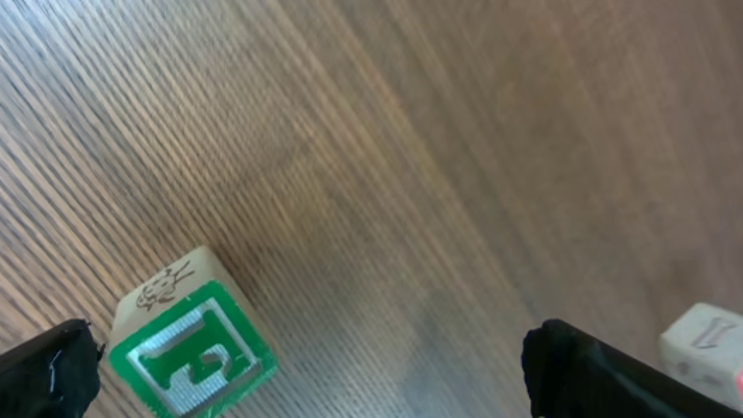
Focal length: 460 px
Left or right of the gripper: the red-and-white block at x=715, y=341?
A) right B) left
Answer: A
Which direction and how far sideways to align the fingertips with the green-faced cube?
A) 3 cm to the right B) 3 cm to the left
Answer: B
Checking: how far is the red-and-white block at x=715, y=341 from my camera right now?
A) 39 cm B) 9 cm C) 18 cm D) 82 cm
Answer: C
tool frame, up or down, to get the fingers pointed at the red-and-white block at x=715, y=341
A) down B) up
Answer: A
